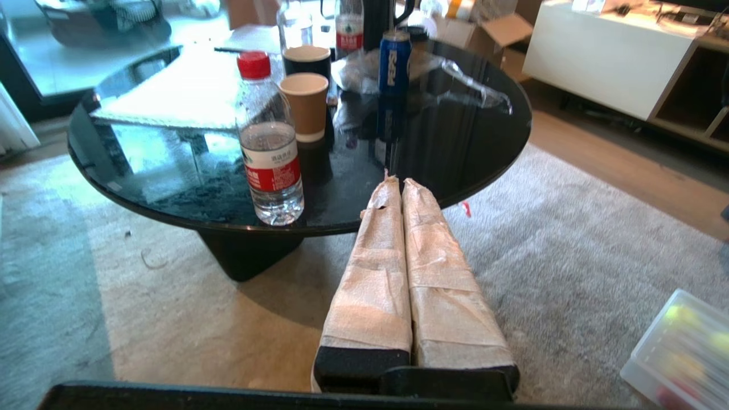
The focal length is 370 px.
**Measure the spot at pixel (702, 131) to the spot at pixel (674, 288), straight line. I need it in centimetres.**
71.7

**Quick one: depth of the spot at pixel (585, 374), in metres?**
0.792

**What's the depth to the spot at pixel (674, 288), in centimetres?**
96.1

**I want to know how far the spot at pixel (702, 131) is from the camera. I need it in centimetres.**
130.6

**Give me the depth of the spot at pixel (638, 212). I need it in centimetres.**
118.3

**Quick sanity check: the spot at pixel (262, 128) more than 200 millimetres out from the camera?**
Yes

